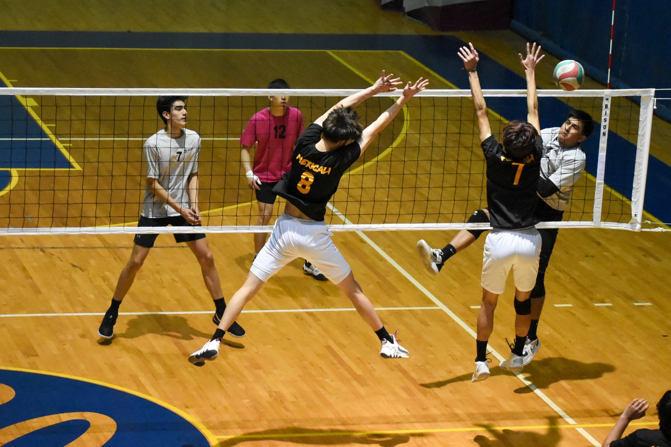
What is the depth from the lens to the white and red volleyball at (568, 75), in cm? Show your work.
Edges: (568, 59), (568, 91)
Physical size across the line of sight ≈ 27.9 cm
Size in pixels = 91 - 59 = 32 px
Focal length ≈ 1860 px
Depth = focal length * physical size / size in pixels = 1860 * 27.9 / 32 = 1621.7 cm
